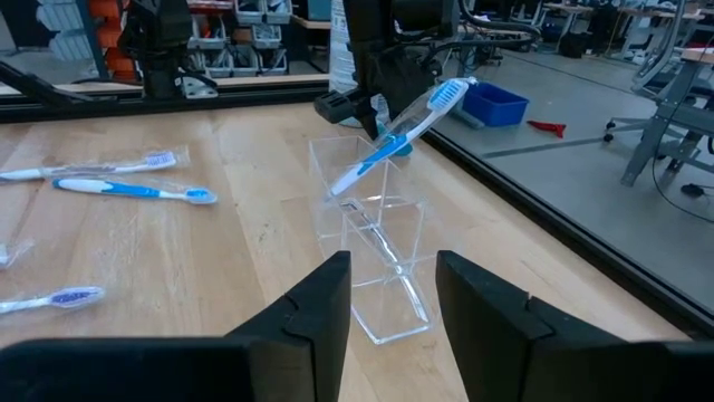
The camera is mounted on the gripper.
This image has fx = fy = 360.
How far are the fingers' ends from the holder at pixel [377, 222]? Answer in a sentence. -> It measures 26.8 centimeters.
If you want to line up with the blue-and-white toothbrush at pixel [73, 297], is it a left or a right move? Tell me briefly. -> Easy: left.
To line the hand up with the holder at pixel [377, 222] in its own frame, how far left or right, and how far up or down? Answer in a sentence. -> It's 0.9 centimeters right and 9.6 centimeters down in the gripper's frame.
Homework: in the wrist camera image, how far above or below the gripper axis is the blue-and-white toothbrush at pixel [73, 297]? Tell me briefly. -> 9.9 centimeters down in the tool frame.
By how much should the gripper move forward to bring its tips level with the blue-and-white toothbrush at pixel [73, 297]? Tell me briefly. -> Approx. 12.1 centimeters.
